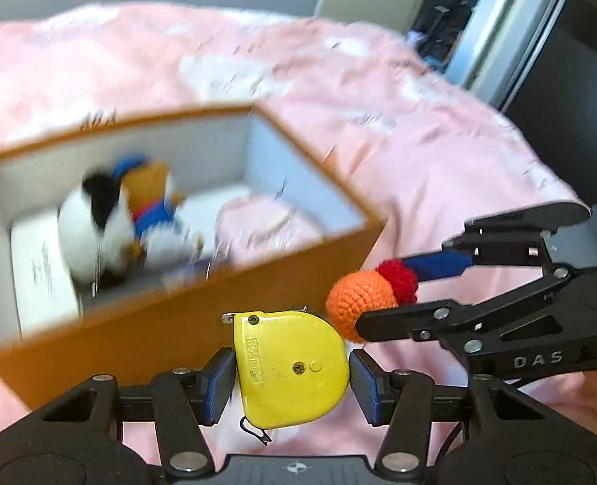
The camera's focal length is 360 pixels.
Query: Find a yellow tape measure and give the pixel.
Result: (292, 369)
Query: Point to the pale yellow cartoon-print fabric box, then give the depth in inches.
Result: not in view
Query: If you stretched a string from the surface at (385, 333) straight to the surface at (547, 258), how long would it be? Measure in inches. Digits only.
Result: 3.8
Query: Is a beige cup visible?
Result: no
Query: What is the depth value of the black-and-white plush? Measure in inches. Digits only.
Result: 10.3
